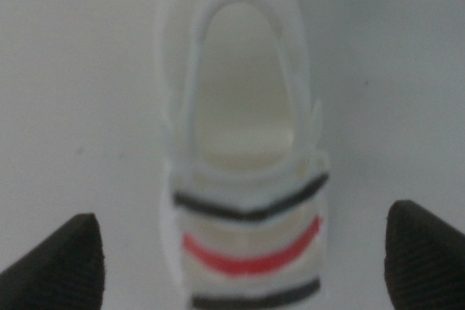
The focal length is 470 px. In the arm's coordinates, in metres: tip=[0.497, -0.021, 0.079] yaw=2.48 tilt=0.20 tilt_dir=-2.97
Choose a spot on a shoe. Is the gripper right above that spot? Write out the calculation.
Shoe: at (243, 209)
Spot straight below the gripper: (224, 177)
Gap right in the picture ≈ 0.006 m
Gap up in the picture ≈ -0.011 m
Picture right, in the arm's axes = (cos(yaw), sin(yaw)) = (cos(2.48), sin(2.48)) = (-0.789, 0.614)
Picture up, in the arm's axes = (-sin(yaw), cos(yaw)) = (-0.614, -0.789)
Move = gap right × picture right + gap up × picture up = 0.006 × (-0.789, 0.614) + (-0.011) × (-0.614, -0.789) = (0.002, 0.012) m
Target = tip + move = (0.497, -0.021) + (0.002, 0.012) = (0.499, -0.009) m
Length of the move = √(0.002² + 0.012²) = 0.012 m
Lined up (within 0.02 m)? 0.012 < 0.02, so yes
